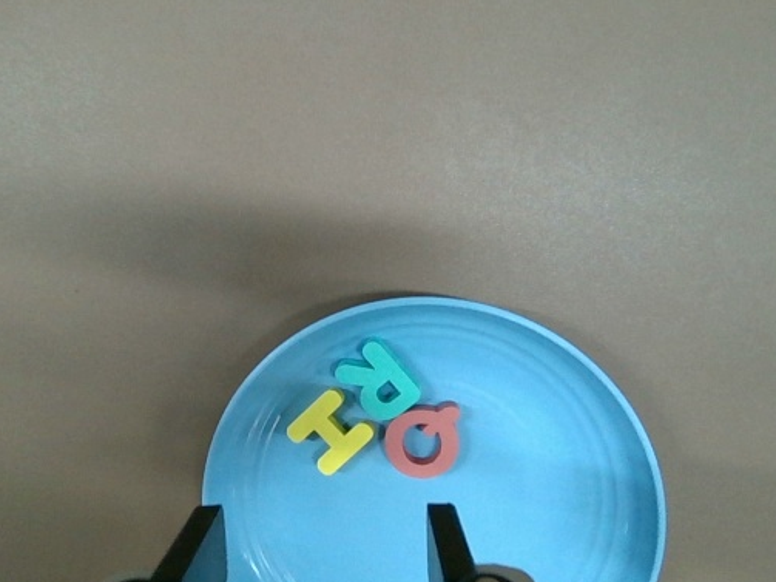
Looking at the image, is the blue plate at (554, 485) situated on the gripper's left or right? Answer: Right.
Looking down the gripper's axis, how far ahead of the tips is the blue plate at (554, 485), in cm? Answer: Roughly 9.7 cm.
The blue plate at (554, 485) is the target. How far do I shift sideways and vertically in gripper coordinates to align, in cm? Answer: 9.6 cm to the right and 2.9 cm down.
